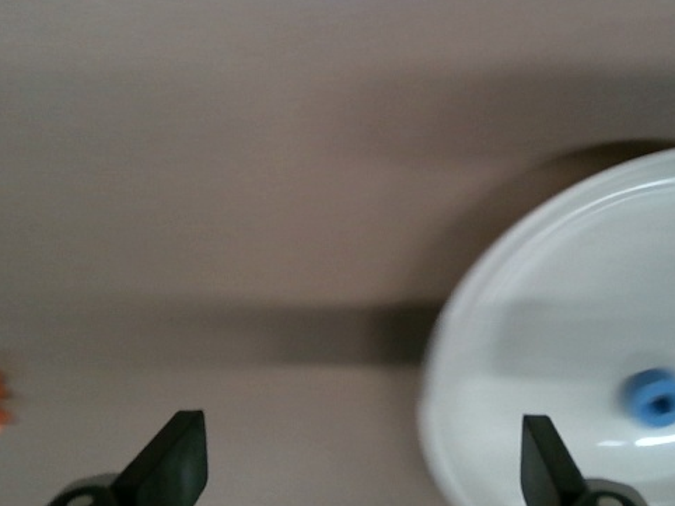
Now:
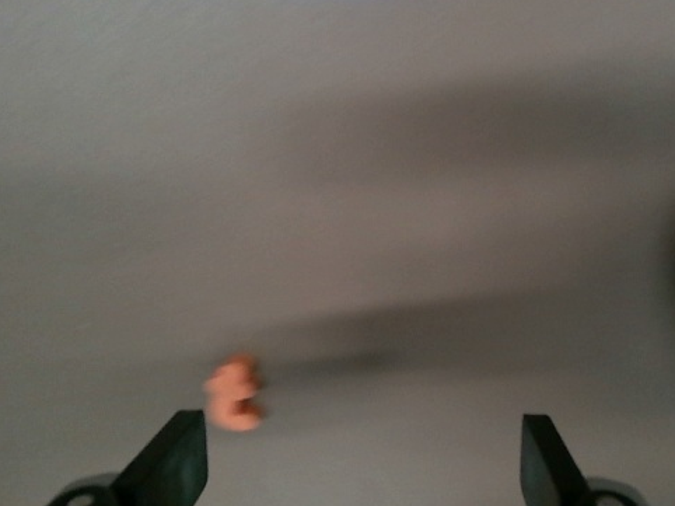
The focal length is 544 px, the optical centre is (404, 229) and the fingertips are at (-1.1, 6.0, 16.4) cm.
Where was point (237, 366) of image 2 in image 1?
out of view
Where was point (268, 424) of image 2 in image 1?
[13, 430]
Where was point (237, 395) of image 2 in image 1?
out of view
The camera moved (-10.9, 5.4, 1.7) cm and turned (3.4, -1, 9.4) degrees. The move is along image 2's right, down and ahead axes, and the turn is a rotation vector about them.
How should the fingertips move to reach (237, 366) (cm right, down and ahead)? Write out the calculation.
In image 1: out of view, so can't triangulate
Estimated depth ≈ 20.9 cm
Right of the camera = (x - centre x) × depth / focal length = (237 - 404) × 20.9 / 544 = -6.4 cm
Down from the camera = (y - centre y) × depth / focal length = (366 - 229) × 20.9 / 544 = 5.3 cm
Offset = (right, down, depth) - fingertips = (-6.4, 5.3, 20.9) - (-1.1, 6.0, 16.4) = (-5.3, -0.7, 4.5) cm
Between the fingers? no
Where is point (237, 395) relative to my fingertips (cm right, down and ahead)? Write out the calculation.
In image 1: out of view, so can't triangulate
Estimated depth ≈ 21.2 cm
Right of the camera = (x - centre x) × depth / focal length = (237 - 404) × 21.2 / 544 = -6.5 cm
Down from the camera = (y - centre y) × depth / focal length = (395 - 229) × 21.2 / 544 = 6.5 cm
Offset = (right, down, depth) - fingertips = (-6.5, 6.5, 21.2) - (-1.1, 6.0, 16.4) = (-5.4, 0.5, 4.8) cm
Between the fingers? no
